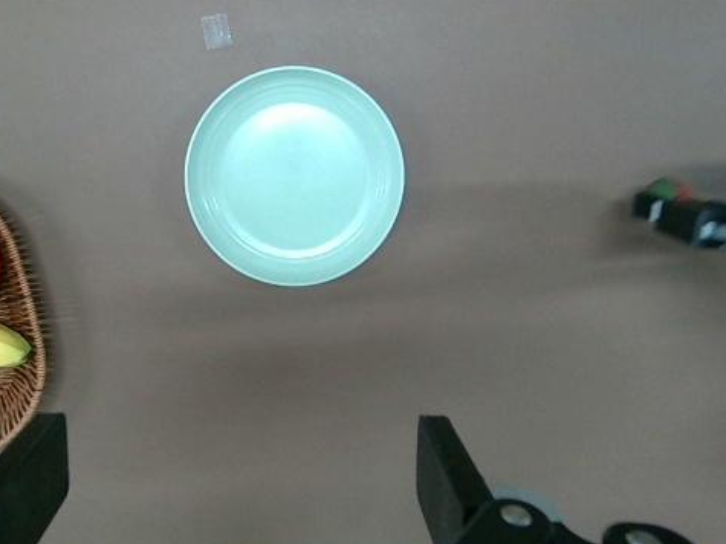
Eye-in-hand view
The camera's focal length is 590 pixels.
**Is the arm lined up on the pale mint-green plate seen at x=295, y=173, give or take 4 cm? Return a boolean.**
False

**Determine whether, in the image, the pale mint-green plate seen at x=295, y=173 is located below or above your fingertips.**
Above

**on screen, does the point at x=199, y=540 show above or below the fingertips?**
Below

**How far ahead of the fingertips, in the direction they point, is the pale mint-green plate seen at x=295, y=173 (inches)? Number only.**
15.5

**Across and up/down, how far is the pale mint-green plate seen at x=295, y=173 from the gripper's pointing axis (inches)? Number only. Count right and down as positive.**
(0.9, -2.2)

